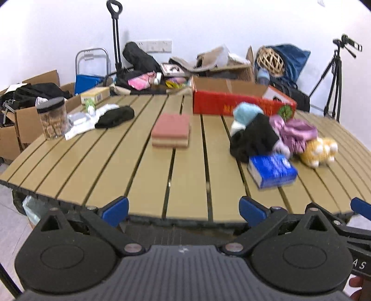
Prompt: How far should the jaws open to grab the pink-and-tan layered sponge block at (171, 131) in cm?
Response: 7.3 centimeters

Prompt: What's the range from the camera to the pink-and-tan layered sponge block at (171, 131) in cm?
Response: 32.8 centimeters

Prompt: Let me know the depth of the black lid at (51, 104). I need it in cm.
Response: 32.2 centimeters

